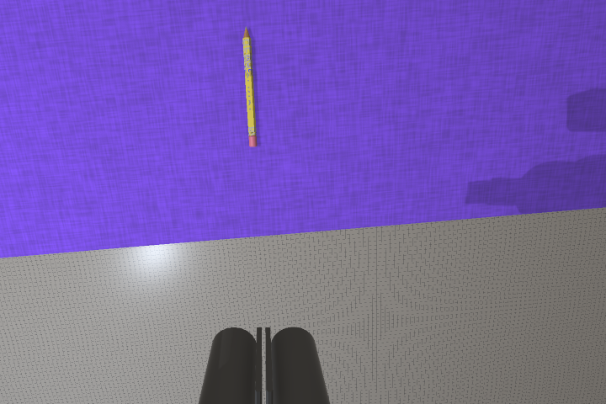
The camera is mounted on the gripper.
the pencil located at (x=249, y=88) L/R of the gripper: left
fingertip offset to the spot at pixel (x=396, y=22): right 0.145 metres, up 0.178 metres, forward 0.304 metres
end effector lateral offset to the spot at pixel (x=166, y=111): left 0.109 metres
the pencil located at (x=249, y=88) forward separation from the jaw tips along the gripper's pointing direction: 0.291 metres
